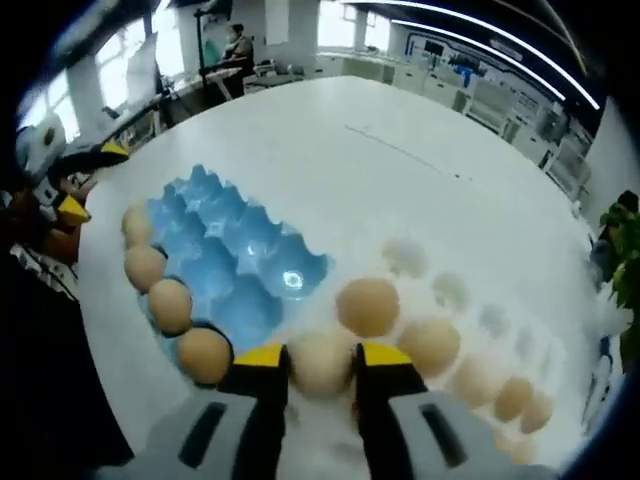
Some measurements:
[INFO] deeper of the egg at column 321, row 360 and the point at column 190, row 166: the point at column 190, row 166
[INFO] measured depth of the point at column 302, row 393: 0.104 m
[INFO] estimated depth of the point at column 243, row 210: 0.196 m
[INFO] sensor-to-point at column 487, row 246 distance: 0.210 m
